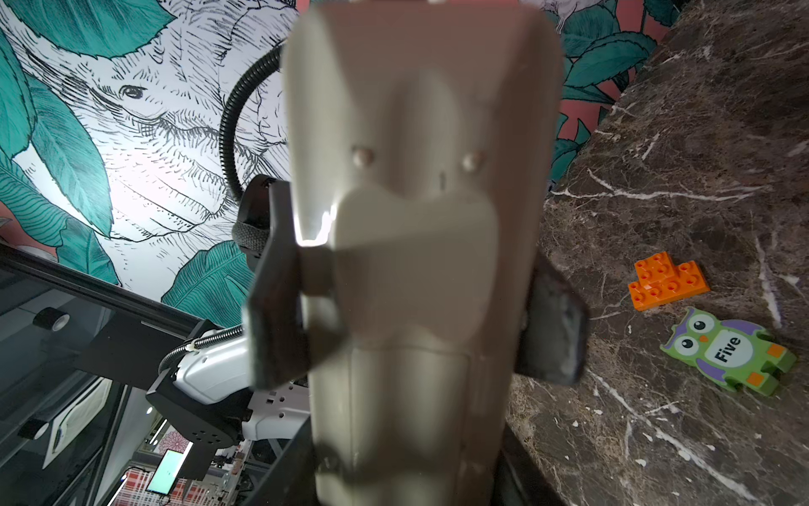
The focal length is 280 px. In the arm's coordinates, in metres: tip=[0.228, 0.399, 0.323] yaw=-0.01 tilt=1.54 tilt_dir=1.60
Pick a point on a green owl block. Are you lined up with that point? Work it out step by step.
Green owl block: at (727, 350)
Where the gripper would land if it went straight down: below the picture
Gap right in the picture ≈ 0.087 m
Gap up in the picture ≈ 0.115 m
Picture right, in the arm's axes = (cos(yaw), sin(yaw)) = (cos(-0.01), sin(-0.01)) = (1.000, -0.010)
Picture up, in the arm's axes = (-sin(yaw), cos(yaw)) = (0.010, 1.000)
Move = gap right * picture right + gap up * picture up = 0.087 * (1.000, -0.010) + 0.115 * (0.010, 1.000) = (0.088, 0.114) m
Target = tip + move = (0.228, 0.399) + (0.088, 0.114) = (0.316, 0.513) m
Length of the move = sqrt(0.088^2 + 0.114^2) = 0.144 m
Lined up (within 0.02 m)? 0.144 >= 0.02, so no
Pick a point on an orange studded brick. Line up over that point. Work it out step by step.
Orange studded brick: at (668, 280)
Where the gripper would land if it went straight down: below the picture
Gap right in the picture ≈ 0.104 m
Gap up in the picture ≈ 0.195 m
Picture right, in the arm's axes = (cos(yaw), sin(yaw)) = (cos(-0.01), sin(-0.01)) = (1.000, -0.010)
Picture up, in the arm's axes = (-sin(yaw), cos(yaw)) = (0.010, 1.000)
Move = gap right * picture right + gap up * picture up = 0.104 * (1.000, -0.010) + 0.195 * (0.010, 1.000) = (0.106, 0.194) m
Target = tip + move = (0.228, 0.399) + (0.106, 0.194) = (0.334, 0.593) m
Length of the move = sqrt(0.106^2 + 0.194^2) = 0.221 m
Lined up to begin with (within 0.02 m)? 0.221 >= 0.02, so no
